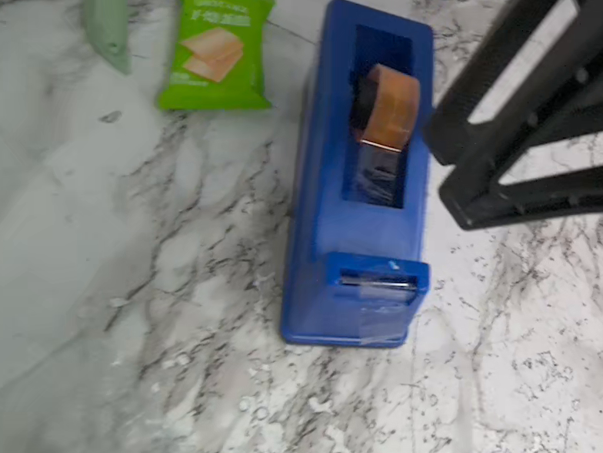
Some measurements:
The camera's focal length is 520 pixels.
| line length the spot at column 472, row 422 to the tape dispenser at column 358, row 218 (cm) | 11.7 |
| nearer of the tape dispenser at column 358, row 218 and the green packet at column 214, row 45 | tape dispenser |
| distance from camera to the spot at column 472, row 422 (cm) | 25.2 |
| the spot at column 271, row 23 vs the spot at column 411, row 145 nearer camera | spot at column 411, row 145 |
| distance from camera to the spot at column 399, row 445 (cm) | 24.4 |
